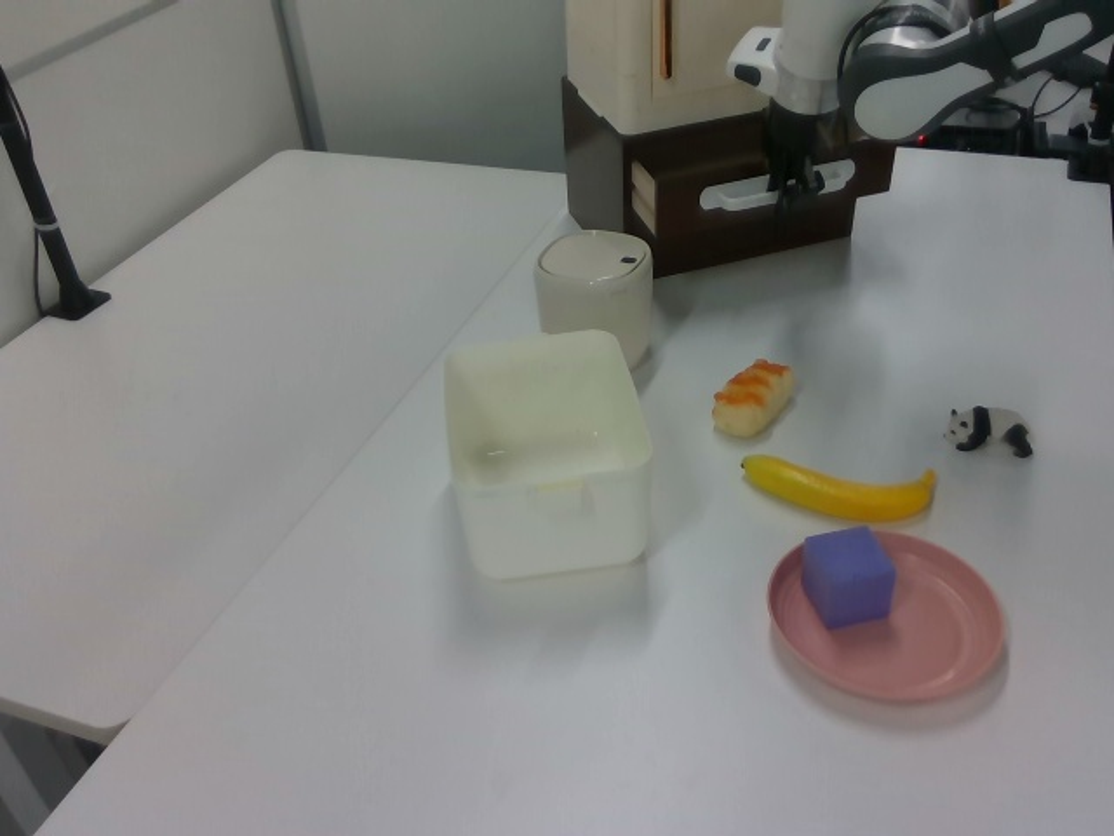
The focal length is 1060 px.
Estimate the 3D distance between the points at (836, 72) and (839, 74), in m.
0.006
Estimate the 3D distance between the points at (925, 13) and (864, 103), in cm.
10.2
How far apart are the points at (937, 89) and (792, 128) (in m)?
0.22
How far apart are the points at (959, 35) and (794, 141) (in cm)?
25.9
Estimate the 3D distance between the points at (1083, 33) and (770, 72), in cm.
31.5
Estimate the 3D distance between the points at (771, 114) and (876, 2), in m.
0.18
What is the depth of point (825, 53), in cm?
105.8
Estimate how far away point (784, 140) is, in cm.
117.5
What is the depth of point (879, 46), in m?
0.98
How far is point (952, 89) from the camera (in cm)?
95.2
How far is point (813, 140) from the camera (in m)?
1.17
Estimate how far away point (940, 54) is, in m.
0.94
